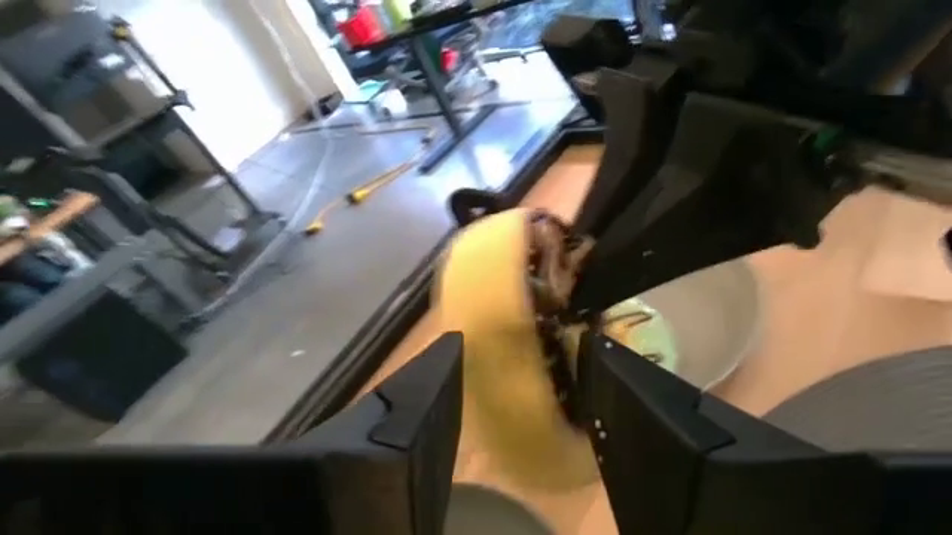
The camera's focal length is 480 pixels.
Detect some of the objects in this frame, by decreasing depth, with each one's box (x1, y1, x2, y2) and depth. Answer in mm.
- red bucket: [440, 48, 460, 73], 3974 mm
- office chair: [434, 19, 497, 98], 3856 mm
- red bucket: [338, 6, 385, 46], 2618 mm
- gray plate: [640, 260, 762, 389], 343 mm
- gray plate: [765, 346, 952, 450], 256 mm

